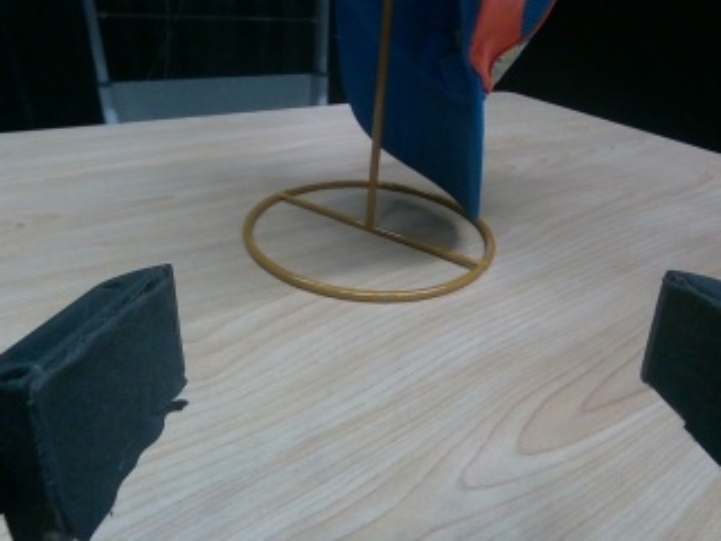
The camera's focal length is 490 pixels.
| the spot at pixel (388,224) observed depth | 33.3 centimeters |
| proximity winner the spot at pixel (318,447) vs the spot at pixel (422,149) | the spot at pixel (318,447) |
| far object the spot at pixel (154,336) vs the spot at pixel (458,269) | the spot at pixel (458,269) |
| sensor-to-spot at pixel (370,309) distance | 24.9 centimeters |
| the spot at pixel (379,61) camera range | 26.5 centimeters |
